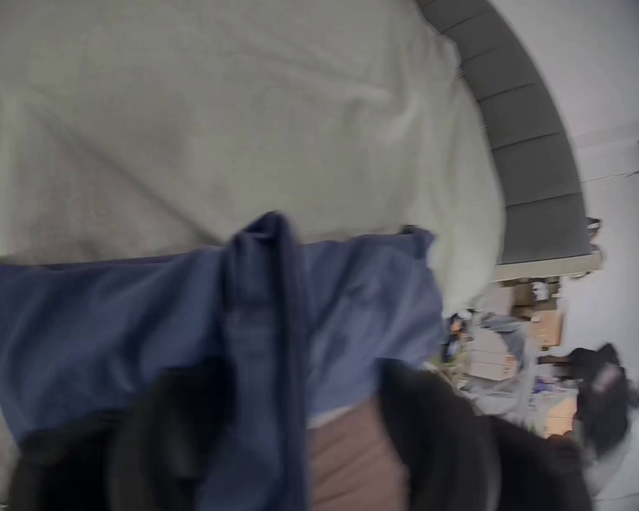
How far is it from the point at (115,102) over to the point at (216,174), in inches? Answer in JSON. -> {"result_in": 3.8}
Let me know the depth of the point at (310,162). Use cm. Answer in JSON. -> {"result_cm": 21.0}
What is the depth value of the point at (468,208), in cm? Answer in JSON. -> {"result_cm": 44.5}
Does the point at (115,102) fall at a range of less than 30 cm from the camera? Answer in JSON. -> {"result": true}
